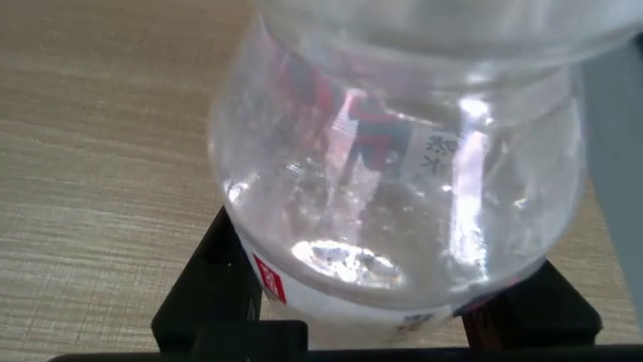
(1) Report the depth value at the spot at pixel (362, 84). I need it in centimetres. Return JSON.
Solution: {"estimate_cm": 25}
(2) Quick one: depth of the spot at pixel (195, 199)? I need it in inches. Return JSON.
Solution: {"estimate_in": 8}
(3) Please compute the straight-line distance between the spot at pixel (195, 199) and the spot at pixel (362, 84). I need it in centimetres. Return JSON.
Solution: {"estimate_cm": 14}
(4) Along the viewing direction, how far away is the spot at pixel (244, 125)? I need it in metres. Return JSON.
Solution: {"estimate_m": 0.23}
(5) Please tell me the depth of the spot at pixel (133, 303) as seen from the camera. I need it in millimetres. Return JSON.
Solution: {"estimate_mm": 176}
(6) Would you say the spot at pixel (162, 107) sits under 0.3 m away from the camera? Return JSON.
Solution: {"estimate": true}
